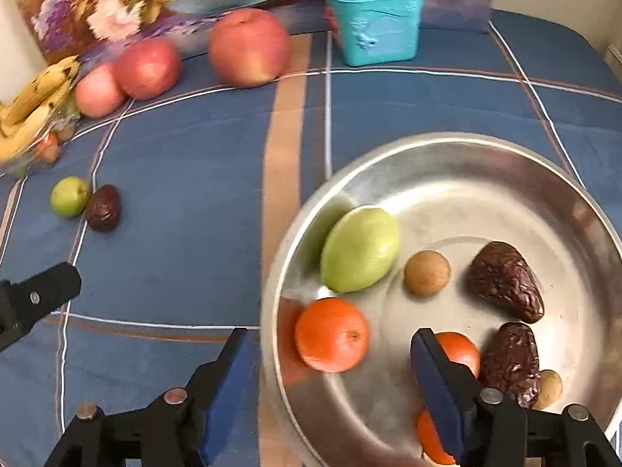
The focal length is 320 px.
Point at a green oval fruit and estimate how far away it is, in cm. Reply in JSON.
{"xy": [360, 255], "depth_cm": 15.9}
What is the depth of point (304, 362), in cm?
15.7
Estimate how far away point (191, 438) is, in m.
0.061
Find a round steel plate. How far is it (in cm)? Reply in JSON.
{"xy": [513, 171], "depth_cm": 17.7}
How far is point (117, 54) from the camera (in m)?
0.272
